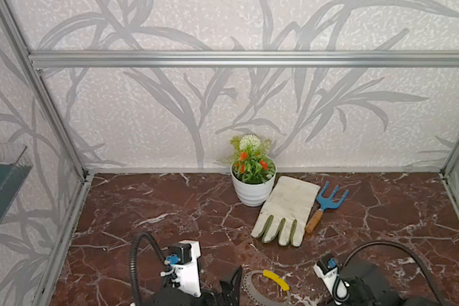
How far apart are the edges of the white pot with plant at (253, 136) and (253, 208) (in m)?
0.209
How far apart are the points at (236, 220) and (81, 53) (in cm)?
59.1
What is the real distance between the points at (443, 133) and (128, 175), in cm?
99.7
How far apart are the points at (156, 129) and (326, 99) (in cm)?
51.0
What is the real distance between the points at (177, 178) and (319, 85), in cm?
51.7
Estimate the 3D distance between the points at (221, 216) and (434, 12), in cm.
74.7
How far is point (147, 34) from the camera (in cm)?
94.4
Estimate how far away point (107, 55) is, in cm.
96.3
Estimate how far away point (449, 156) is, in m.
1.239
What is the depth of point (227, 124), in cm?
115.7
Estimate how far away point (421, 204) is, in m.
1.155
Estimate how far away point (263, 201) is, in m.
1.131
